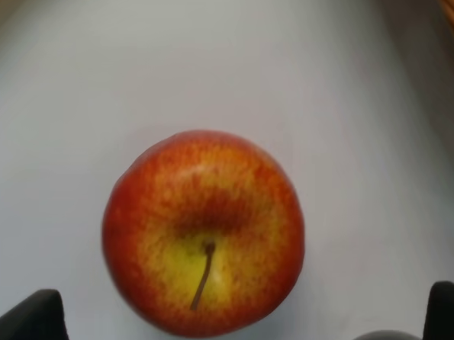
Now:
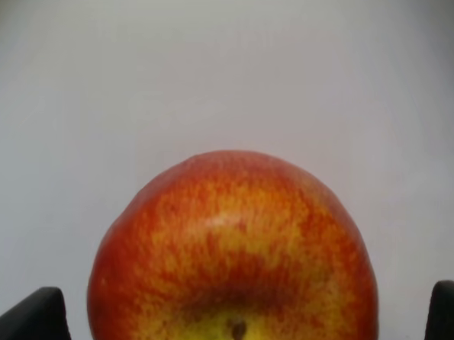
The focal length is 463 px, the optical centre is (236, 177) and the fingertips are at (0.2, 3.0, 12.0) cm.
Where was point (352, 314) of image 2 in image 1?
[286, 232]
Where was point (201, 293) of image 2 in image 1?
[187, 216]
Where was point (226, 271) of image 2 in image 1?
[204, 200]
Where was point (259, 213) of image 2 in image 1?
[227, 163]
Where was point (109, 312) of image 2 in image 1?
[121, 231]
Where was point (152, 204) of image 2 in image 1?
[154, 158]
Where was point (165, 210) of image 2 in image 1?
[164, 160]
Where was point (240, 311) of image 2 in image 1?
[212, 233]
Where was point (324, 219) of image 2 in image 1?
[270, 171]
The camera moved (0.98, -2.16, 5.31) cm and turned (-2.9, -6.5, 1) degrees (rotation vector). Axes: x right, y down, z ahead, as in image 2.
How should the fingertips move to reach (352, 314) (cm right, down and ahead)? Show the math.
In image 1: (286, 232)
Lens distortion: small
With the camera's turn undone = (286, 232) rotated by (2.9, 6.5, -1) degrees = (340, 208)
Parallax in y = 208 - 314 = -106 px
Pixels from centre = 208 - 177 = 31 px
Depth = (focal length * move down - pixels from centre * move ahead) / parallax = (463 * (-2.16) - 31 * 5.31) / (-106) = (-1000.08 - 164.61) / (-106) = -1164.69 / (-106) = 11.0 cm
Right of the camera = (x - centre x) * depth / focal length = (352 - 236) * 11.0 / 463 = 2.8 cm
Down from the camera = (y - centre y) * depth / focal length = (314 - 177) * 11.0 / 463 = 3.3 cm
From the fingertips = (right, down, depth) - fingertips = (2.8, 3.3, 11.0) - (0.2, 3.0, 12.0) = (2.6, 0.3, -1.0) cm
Would closing now pinch that exact spot? maybe
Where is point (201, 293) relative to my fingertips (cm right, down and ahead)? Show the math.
In image 1: (187, 216)
Lens distortion: small
With the camera's turn undone = (187, 216) rotated by (2.9, 6.5, -1) degrees = (240, 193)
Parallax in y = 193 - 293 = -100 px
Pixels from centre = 193 - 177 = 16 px
Depth = (focal length * move down - pixels from centre * move ahead) / parallax = (463 * (-2.16) - 16 * 5.31) / (-100) = (-1000.08 - 84.96) / (-100) = -1085.04 / (-100) = 10.9 cm
Right of the camera = (x - centre x) * depth / focal length = (201 - 236) * 10.9 / 463 = -0.8 cm
Down from the camera = (y - centre y) * depth / focal length = (293 - 177) * 10.9 / 463 = 2.7 cm
From the fingertips = (right, down, depth) - fingertips = (-0.8, 2.7, 10.9) - (0.2, 3.0, 12.0) = (-1.0, -0.3, -1.1) cm
Would closing now pinch that exact spot? yes
